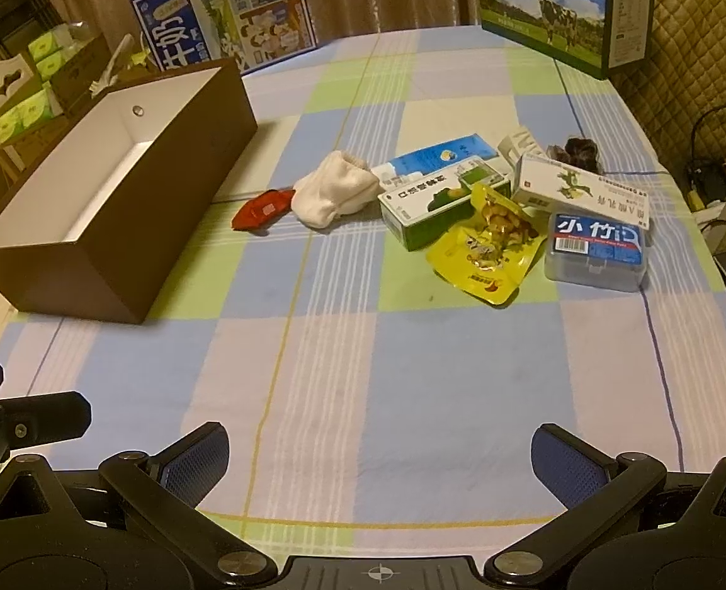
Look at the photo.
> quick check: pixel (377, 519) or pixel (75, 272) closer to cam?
pixel (377, 519)
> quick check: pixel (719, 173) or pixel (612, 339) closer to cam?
pixel (612, 339)
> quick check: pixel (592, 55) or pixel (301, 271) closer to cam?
pixel (301, 271)
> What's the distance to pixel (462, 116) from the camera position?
53.9 cm
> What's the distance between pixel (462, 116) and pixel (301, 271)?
28.7 cm
